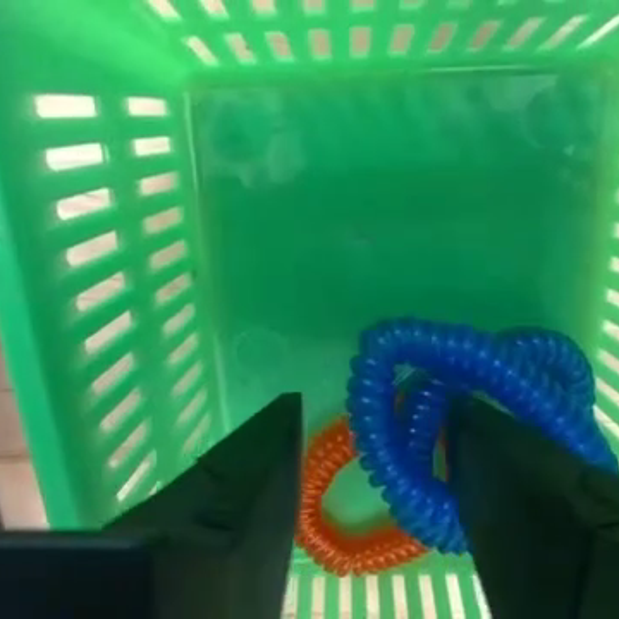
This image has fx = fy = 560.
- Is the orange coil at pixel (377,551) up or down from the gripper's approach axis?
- down
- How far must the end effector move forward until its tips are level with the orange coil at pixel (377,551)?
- approx. 1.7 cm
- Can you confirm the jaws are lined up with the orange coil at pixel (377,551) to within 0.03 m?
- no
